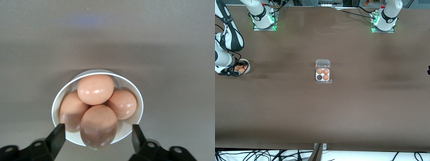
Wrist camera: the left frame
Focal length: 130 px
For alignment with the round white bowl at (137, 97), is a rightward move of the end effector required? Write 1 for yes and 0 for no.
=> 1
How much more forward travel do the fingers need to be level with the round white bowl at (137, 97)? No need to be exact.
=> 2cm
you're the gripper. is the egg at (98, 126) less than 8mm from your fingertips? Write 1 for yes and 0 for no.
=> 0
